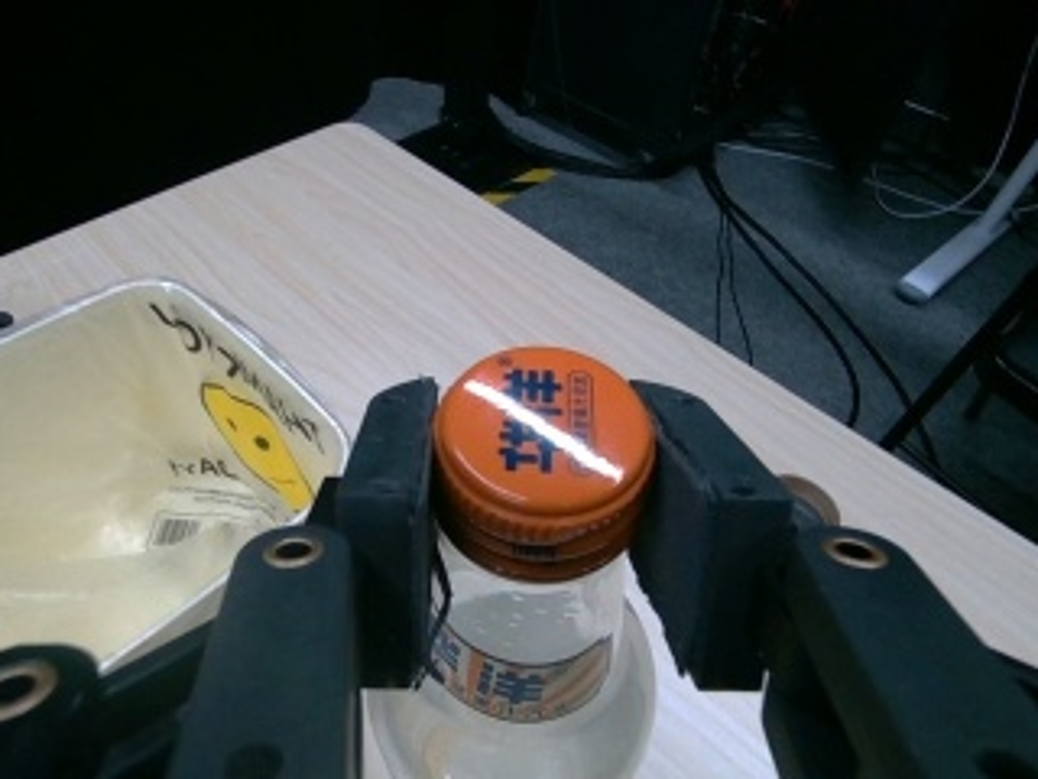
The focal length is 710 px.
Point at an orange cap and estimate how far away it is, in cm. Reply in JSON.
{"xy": [543, 436], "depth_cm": 8.5}
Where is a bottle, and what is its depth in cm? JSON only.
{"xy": [543, 576], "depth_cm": 8.4}
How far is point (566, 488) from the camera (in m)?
0.08
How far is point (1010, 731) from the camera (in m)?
0.05
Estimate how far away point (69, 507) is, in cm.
36.4
